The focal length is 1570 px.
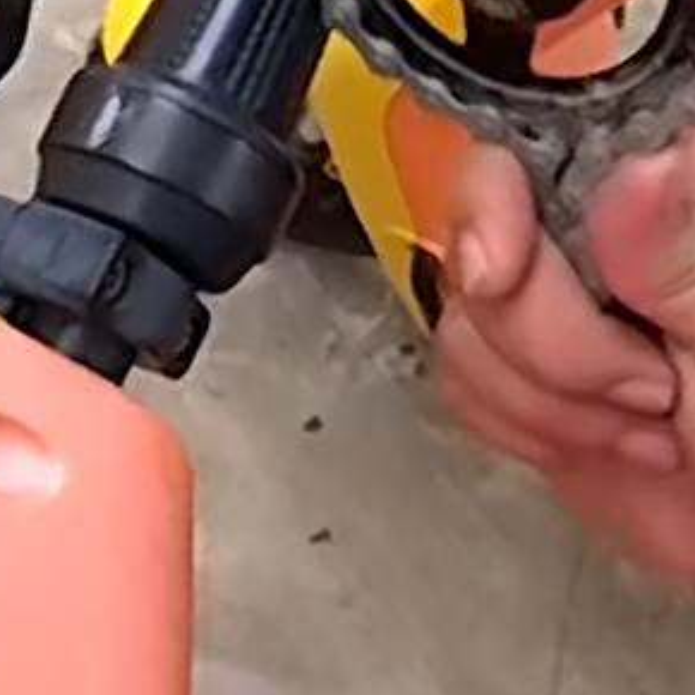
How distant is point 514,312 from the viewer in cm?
32.5

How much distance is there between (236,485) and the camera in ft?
4.725

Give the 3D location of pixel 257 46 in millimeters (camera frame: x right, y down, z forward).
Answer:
(-18, -60, 311)

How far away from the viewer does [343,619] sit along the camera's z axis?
1.381m

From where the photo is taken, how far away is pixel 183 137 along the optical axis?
297 millimetres

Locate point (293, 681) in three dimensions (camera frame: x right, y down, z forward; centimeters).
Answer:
(-4.7, 27.9, 136.1)

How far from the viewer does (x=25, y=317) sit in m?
0.309

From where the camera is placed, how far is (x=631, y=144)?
0.295 metres

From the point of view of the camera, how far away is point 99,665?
291 mm

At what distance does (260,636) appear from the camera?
137.7cm

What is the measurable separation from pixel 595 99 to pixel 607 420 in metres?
0.075

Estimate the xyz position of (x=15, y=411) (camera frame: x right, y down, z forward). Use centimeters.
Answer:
(-6.1, 1.2, 28.9)

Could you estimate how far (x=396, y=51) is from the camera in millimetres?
316
